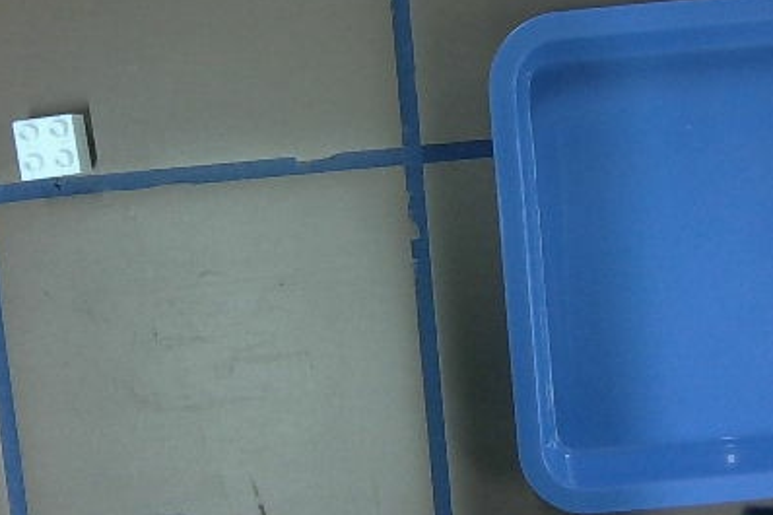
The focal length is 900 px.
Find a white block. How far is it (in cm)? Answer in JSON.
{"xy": [53, 146], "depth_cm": 47.5}
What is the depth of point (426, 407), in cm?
50.9
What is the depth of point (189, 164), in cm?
49.6
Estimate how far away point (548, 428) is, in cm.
50.0
